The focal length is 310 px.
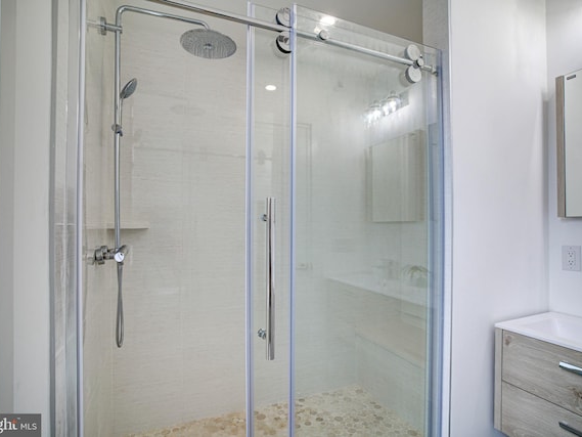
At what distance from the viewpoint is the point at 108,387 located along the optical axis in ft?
5.29

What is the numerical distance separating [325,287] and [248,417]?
1.84 feet

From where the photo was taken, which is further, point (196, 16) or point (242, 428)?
point (242, 428)

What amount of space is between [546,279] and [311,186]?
1357mm

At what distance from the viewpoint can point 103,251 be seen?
1.39 meters

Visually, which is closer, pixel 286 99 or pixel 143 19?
pixel 286 99

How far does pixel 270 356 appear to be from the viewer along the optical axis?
1135 millimetres

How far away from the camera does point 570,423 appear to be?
3.58 ft

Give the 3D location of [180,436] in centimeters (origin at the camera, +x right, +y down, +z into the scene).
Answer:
(-63, 124, 176)

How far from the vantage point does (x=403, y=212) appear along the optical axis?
1.33 metres

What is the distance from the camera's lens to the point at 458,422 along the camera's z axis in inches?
51.7

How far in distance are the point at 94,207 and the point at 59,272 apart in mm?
533

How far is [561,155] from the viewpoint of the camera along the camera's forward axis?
4.79 ft

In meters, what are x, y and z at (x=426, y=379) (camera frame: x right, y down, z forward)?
(0.60, 0.71, 1.35)

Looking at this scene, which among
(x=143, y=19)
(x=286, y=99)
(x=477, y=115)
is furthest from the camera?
(x=143, y=19)

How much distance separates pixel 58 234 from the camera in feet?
2.59

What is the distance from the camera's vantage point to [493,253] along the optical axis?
139 cm

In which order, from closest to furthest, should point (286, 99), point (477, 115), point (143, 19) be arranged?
1. point (286, 99)
2. point (477, 115)
3. point (143, 19)

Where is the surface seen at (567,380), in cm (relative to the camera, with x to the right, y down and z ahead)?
(101, 59, 110)

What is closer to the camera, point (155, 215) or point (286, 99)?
point (286, 99)

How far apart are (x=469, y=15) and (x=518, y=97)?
1.48 ft

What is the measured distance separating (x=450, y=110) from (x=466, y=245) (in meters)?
0.59

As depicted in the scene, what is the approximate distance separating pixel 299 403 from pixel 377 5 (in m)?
2.12
